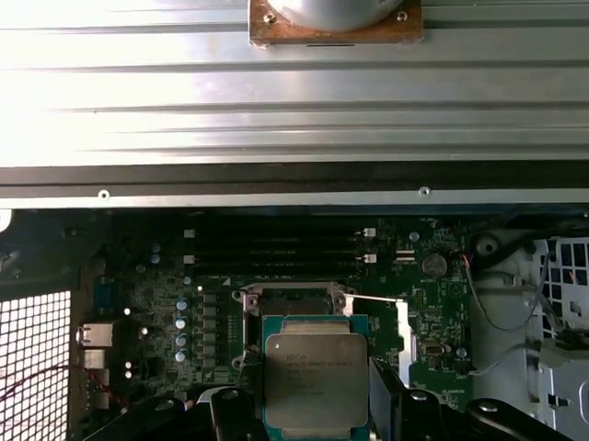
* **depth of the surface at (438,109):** 13.0 in
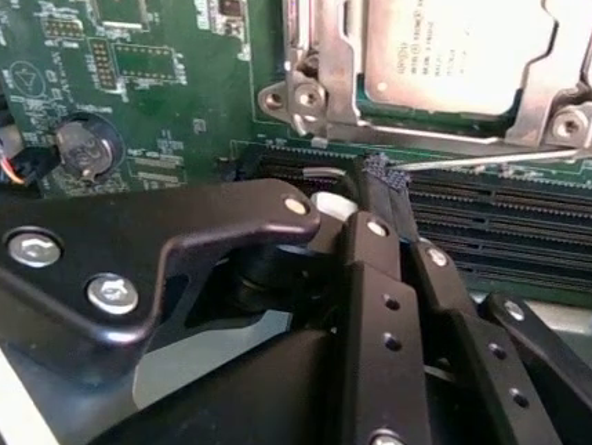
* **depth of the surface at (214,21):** 6.0 in
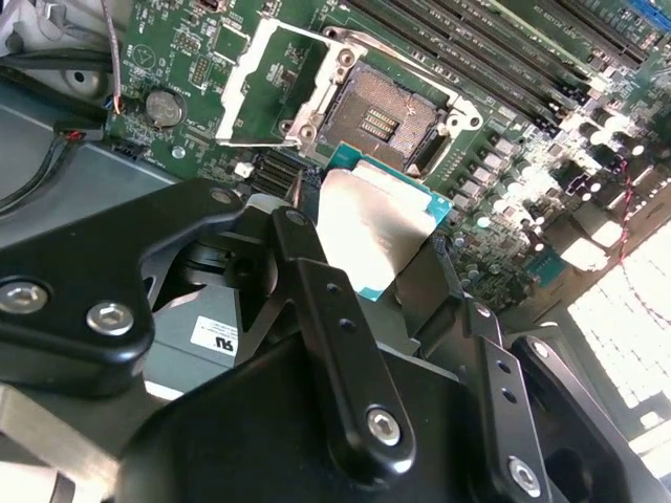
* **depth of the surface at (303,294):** 3.3 in
